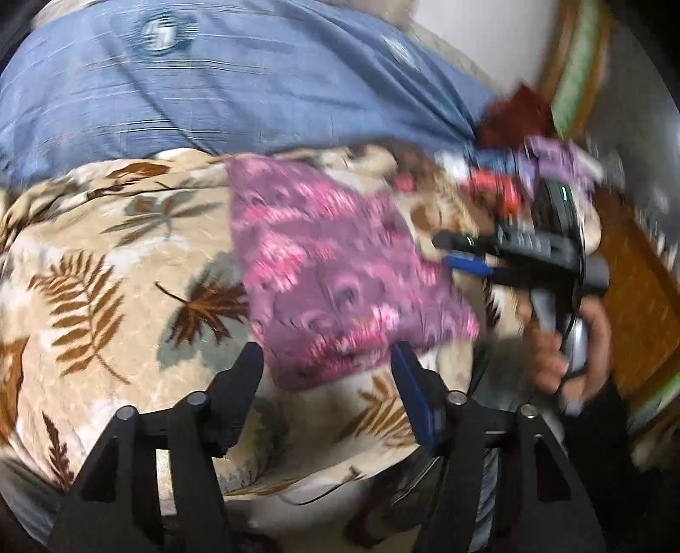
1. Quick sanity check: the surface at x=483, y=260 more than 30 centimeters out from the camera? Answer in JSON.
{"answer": false}
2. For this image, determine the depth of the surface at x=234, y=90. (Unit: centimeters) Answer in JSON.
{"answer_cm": 39.4}
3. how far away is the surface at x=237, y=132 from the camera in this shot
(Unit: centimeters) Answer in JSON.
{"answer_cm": 44.0}
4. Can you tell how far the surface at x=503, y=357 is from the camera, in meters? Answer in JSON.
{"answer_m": 0.306}
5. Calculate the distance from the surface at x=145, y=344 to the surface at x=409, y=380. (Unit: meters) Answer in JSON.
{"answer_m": 0.216}
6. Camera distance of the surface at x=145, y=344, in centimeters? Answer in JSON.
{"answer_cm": 18.8}
